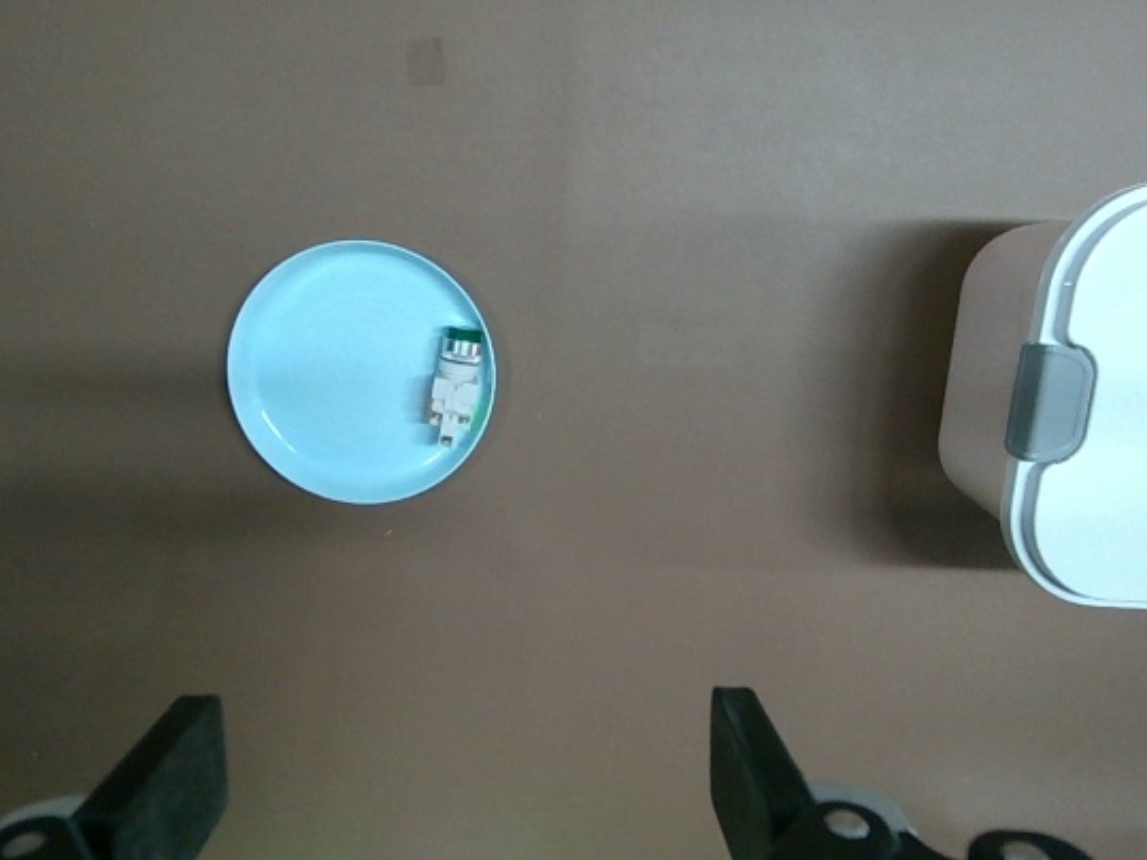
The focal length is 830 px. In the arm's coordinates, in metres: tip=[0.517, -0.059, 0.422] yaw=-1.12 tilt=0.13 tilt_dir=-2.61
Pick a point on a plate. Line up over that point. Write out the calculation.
Plate: at (339, 379)
Spot straight below the gripper: (502, 356)
Offset right in the picture ≈ -0.116 m
Offset up in the picture ≈ -0.013 m
Picture right, in the arm's axes = (cos(yaw), sin(yaw)) = (cos(-1.12), sin(-1.12)) = (0.436, -0.900)
Picture up, in the arm's axes = (-sin(yaw), cos(yaw)) = (0.900, 0.436)
Move = offset right × picture right + offset up × picture up = -0.116 × (0.436, -0.900) + (-0.013) × (0.900, 0.436) = (-0.062, 0.099) m
Goal = tip + move = (0.517, -0.059) + (-0.062, 0.099) = (0.455, 0.040) m
Distance to move = √((-0.062)² + 0.099²) = 0.117 m
Lined up before the move (within 0.02 m)? 0.117 ≥ 0.02, so no
